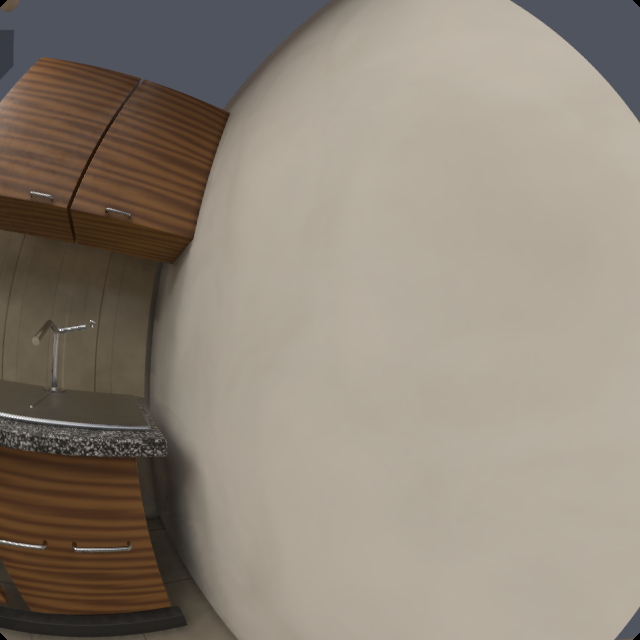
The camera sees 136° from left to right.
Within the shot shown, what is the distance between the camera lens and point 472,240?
0.224 metres

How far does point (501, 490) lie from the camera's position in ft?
0.545

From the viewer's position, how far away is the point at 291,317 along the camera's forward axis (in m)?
0.413

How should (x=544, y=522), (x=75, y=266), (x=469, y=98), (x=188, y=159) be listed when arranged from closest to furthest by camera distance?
(x=544, y=522) → (x=469, y=98) → (x=188, y=159) → (x=75, y=266)

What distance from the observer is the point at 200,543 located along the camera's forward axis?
26.11 inches

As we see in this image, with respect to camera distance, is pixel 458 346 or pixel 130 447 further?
pixel 130 447

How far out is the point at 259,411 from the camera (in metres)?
0.447

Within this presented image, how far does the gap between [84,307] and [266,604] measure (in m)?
1.533

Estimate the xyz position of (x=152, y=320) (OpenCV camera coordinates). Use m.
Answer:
(-1.040, 0.003, 1.454)

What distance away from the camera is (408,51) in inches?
11.47

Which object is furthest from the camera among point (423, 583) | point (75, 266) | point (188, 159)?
point (75, 266)

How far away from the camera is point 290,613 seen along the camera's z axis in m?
0.312

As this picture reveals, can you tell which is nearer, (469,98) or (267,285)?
(469,98)

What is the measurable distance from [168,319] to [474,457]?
1.239 m

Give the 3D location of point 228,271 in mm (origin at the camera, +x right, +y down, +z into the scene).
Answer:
(-223, -118, 626)

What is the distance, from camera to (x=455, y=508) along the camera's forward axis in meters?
0.192

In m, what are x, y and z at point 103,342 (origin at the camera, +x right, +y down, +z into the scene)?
(-1.179, 0.123, 1.136)

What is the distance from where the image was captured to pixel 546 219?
0.169 m

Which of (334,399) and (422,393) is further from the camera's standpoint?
(334,399)

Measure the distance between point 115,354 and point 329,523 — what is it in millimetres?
1443

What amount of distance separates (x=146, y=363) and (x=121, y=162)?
114.4 cm

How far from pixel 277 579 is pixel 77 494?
0.638 metres

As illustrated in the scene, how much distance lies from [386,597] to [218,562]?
0.660 m
